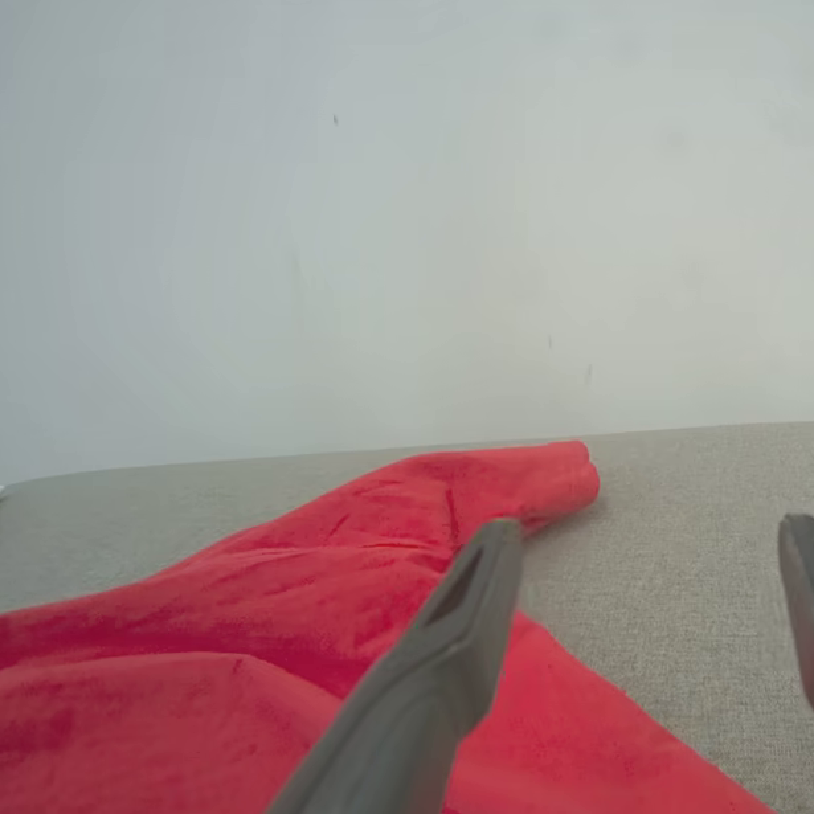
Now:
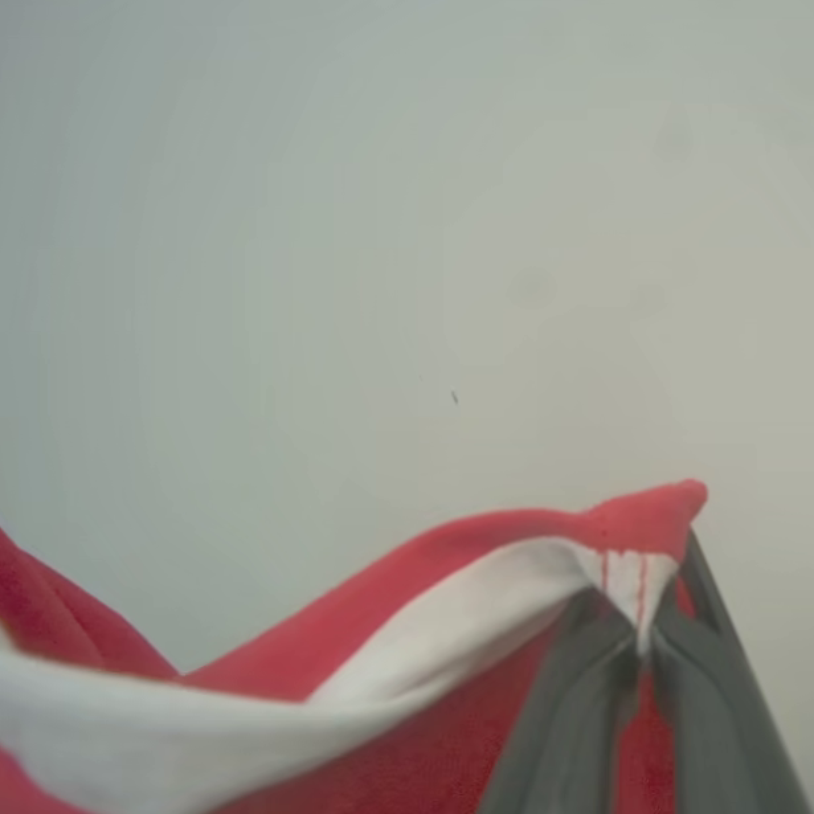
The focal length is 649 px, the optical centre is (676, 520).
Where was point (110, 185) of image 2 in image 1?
out of view
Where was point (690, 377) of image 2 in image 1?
[499, 64]
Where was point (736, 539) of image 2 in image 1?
[555, 208]
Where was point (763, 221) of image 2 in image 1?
out of view
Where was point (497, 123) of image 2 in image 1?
out of view
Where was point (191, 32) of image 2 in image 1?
out of view
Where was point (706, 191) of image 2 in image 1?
out of view
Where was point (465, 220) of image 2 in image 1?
out of view
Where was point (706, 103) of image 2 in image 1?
out of view
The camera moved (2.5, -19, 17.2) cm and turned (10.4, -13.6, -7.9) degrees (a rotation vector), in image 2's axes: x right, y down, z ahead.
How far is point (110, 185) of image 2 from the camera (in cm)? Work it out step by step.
In image 1: out of view, so can't triangulate
Depth by eye ~ 48.1 cm
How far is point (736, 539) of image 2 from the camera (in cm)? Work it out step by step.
In image 1: (555, 208)
Lens distortion: small
Without the rotation = (555, 208) rotated by (-10.4, 13.6, 7.9) degrees = (746, 343)
Shift in y = 343 - 539 = -196 px
Pixels from centre = 343 - 520 = -177 px
Depth = (focal length * move down - pixels from centre * move ahead) / shift = (649 * (-19) - (-177) * 17.2) / (-196) = (-12331 - (-3044.4)) / (-196) = -9286.6 / (-196) = 47.4 cm
